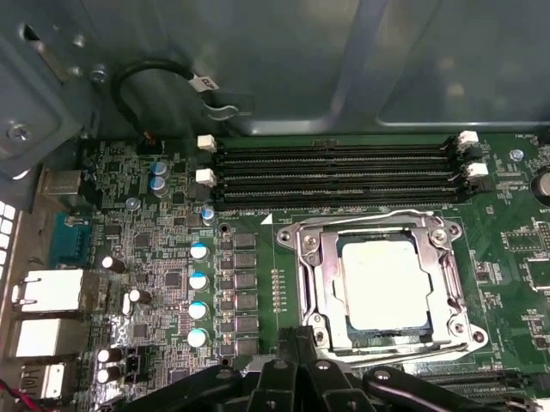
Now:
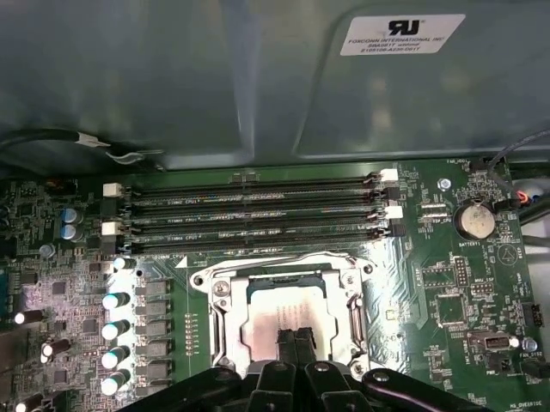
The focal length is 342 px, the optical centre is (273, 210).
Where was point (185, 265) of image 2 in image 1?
[270, 222]
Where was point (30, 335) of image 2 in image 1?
[111, 286]
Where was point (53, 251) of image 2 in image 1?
[139, 205]
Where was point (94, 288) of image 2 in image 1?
[177, 242]
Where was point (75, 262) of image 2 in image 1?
[159, 216]
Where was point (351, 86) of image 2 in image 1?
[467, 12]
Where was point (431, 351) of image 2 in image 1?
[530, 315]
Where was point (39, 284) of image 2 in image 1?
[122, 236]
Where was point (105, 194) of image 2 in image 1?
[199, 144]
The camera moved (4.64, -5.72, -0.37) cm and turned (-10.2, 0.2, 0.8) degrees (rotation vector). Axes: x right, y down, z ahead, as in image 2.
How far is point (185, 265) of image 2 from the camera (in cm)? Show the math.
Same point in image 1: (270, 222)
Lens distortion: small
Corrected for the turn = (270, 222) rotated by (10.2, -0.2, -0.8) degrees = (269, 161)
Disparity in y = 161 − 265 = -104 px
Pixels from centre = 161 − 210 = -49 px
Depth = (focal length × move down − pixels from centre × move ahead) / disparity = (342 × (-5.72) − (-49) × (-0.37)) / (-104) = (-1956.24 − 18.13) / (-104) = -1974.37 / (-104) = 19.0 cm
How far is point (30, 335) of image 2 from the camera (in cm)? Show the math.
Same point in image 1: (111, 286)
Lens distortion: small
Corrected for the turn = (111, 286) rotated by (10.2, -0.2, -0.8) degrees = (114, 226)
Disparity in y = 226 − 335 = -109 px
Pixels from centre = 226 − 210 = 16 px
Depth = (focal length × move down − pixels from centre × move ahead) / disparity = (342 × (-5.72) − 16 × (-0.37)) / (-109) = (-1956.24 − (-5.92)) / (-109) = -1950.32 / (-109) = 17.9 cm
